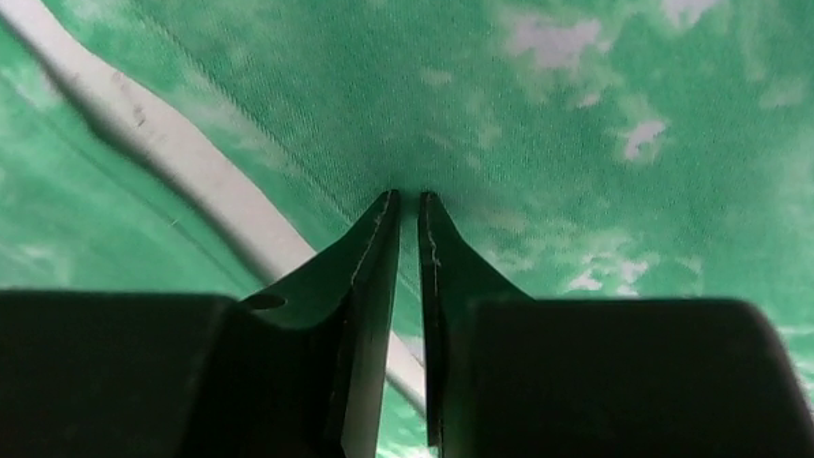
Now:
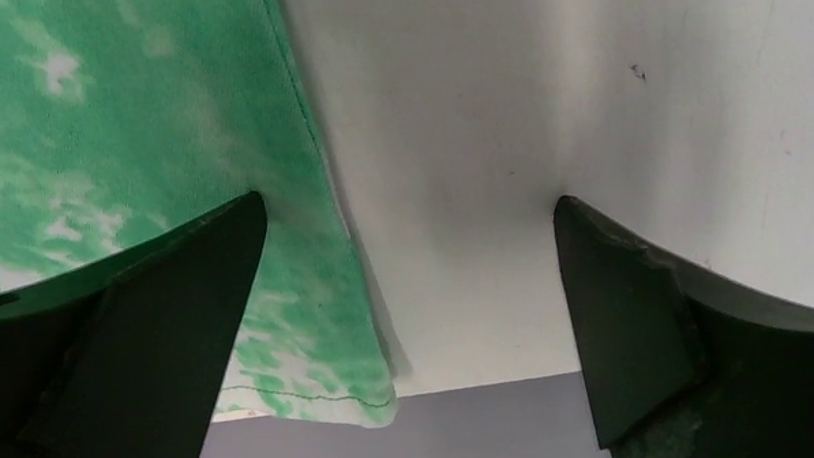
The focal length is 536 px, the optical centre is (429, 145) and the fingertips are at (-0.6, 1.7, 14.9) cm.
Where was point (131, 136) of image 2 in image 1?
[696, 189]
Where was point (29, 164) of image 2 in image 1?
[575, 226]
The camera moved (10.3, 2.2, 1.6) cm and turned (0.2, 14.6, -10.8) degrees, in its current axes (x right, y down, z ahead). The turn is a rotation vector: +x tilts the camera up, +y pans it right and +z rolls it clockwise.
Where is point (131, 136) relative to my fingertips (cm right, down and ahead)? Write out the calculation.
Match in image 1: (696, 189)
Lens distortion: small
Corrected for the turn = (696, 189) rotated by (-0.2, -14.6, 10.8) degrees = (531, 220)
Parallax in x = 531 - 131 = 400 px
Pixels from centre = 531 - 429 = 102 px
Depth = (focal length * move right - pixels from centre * move ahead) / parallax = (536 * 10.3 - 102 * 1.6) / 400 = (5520.8 - 163.2) / 400 = 5357.6 / 400 = 13.4 cm
Right of the camera = (x - centre x) * depth / focal length = (131 - 429) * 13.4 / 536 = -7.5 cm
Down from the camera = (y - centre y) * depth / focal length = (136 - 145) * 13.4 / 536 = -0.2 cm
From the fingertips = (right, down, depth) - fingertips = (-7.5, -0.2, 13.4) - (-0.6, 1.7, 14.9) = (-6.9, -1.9, -1.5) cm
Between the fingers? no
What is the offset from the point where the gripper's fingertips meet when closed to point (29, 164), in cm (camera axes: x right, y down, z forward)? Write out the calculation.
Match in image 1: (575, 226)
Lens distortion: small
Corrected for the turn = (575, 226) rotated by (-0.2, -14.6, 10.8) degrees = (419, 238)
Parallax in x = 419 - 29 = 390 px
Pixels from centre = 419 - 429 = -10 px
Depth = (focal length * move right - pixels from centre * move ahead) / parallax = (536 * 10.3 - (-10) * 1.6) / 390 = (5520.8 - (-16)) / 390 = 5536.8 / 390 = 14.2 cm
Right of the camera: about -10.8 cm
Down from the camera: about 0.5 cm
From the fingertips = (right, down, depth) - fingertips = (-10.8, 0.5, 14.2) - (-0.6, 1.7, 14.9) = (-10.2, -1.2, -0.7) cm
Between the fingers? no
